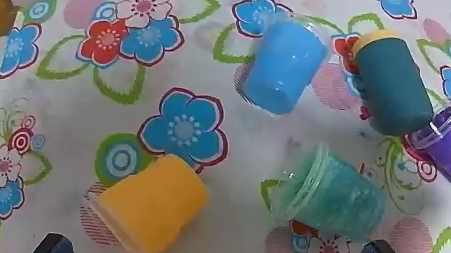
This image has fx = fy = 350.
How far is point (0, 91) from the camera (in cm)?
34.8
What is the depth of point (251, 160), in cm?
33.0
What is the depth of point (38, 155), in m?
0.319
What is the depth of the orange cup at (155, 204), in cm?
27.1
